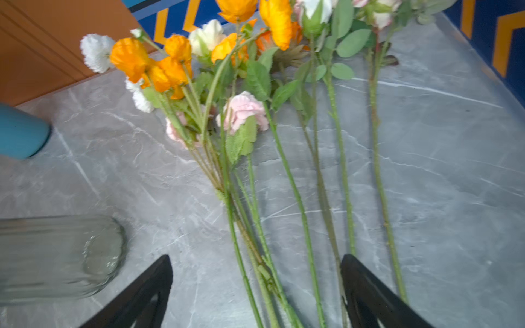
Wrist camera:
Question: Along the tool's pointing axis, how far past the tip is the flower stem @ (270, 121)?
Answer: 19.6 centimetres.

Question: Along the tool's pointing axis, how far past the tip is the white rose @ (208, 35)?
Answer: 32.7 centimetres.

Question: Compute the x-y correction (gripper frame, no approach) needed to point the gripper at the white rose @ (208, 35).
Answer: Left: 8.0 centimetres and up: 12.3 centimetres.

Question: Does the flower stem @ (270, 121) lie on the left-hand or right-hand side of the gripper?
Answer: Right.

